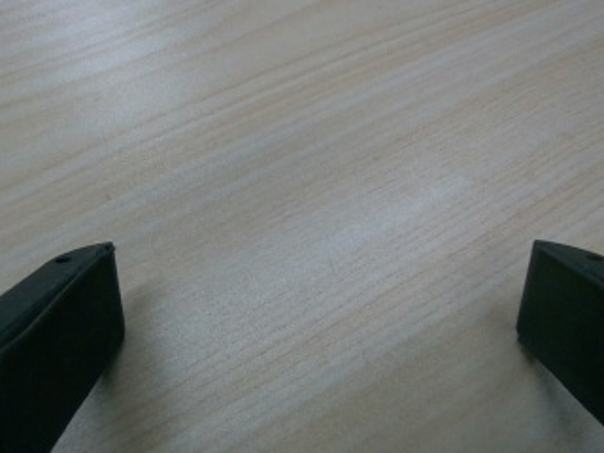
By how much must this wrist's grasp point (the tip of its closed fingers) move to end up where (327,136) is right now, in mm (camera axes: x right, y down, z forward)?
(2, -35, 14)

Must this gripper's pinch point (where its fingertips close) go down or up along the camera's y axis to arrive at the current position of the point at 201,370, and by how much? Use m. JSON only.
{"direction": "down", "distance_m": 0.028}

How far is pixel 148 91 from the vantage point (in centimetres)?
13.7

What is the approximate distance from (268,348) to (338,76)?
92 mm

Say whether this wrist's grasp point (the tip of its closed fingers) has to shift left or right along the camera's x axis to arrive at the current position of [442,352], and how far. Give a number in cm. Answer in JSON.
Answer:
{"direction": "right", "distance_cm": 3.0}

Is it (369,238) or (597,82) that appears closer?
(369,238)

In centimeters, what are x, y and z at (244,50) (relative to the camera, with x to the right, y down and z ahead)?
(-2.1, -6.2, 14.4)

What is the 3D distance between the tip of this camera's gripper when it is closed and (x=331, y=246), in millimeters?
4

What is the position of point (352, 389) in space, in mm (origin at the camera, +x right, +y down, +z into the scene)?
(12, 39, 99)

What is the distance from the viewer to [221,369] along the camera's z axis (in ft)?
0.326

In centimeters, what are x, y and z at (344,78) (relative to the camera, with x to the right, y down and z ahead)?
(1.4, -5.0, 13.9)

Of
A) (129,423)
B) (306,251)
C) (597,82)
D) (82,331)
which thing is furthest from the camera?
(597,82)

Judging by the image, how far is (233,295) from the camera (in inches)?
4.25

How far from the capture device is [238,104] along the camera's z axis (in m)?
0.132

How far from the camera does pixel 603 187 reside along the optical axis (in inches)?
4.87

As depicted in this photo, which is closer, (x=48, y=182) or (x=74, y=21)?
(x=48, y=182)

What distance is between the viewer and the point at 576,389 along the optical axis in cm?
7.5

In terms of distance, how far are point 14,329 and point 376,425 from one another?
77 millimetres

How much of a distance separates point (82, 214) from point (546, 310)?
0.116m

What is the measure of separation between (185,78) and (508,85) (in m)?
0.110

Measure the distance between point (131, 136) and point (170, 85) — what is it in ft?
0.081

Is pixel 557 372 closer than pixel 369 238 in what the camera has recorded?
Yes

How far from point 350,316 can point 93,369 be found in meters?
0.061

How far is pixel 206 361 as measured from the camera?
0.100 metres

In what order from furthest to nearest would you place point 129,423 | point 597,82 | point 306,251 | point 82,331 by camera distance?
point 597,82
point 306,251
point 129,423
point 82,331

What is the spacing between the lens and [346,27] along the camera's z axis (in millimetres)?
152

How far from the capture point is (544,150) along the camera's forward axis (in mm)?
129
